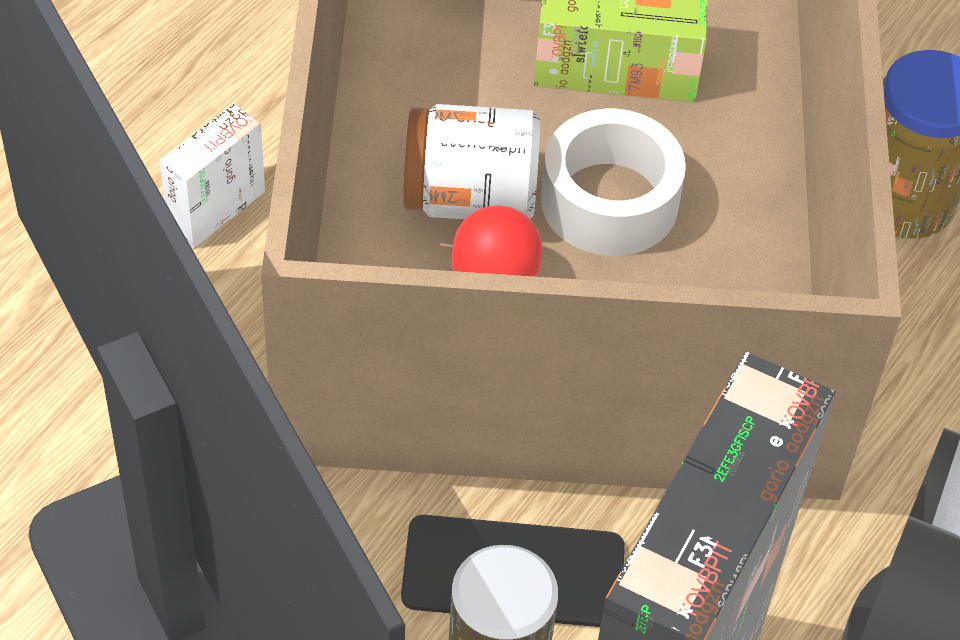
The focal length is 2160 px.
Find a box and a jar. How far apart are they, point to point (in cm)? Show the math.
Box: pixel (623, 46), depth: about 169.0 cm
Jar: pixel (923, 141), depth: about 157.1 cm
Gap across the image: about 22.7 cm
Depth gap = 169.0 - 157.1 = 11.9 cm
Distance = sqrt(gap across the image^2 + depth gap^2) = sqrt(22.7^2 + 11.9^2) = 25.6 cm
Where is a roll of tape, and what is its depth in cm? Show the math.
Location: (615, 147)
Edges: (603, 254), (621, 109)
Size in the image = sqrt((621 - 603)^2 + (254 - 109)^2) = 146 px
True size: about 11.6 cm
Depth = focal length * true size / size in the image = 2160 * 11.6 / 146 = 171.6 cm
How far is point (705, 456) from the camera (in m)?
1.191
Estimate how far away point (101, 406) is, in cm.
154.5
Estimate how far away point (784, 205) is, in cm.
167.6
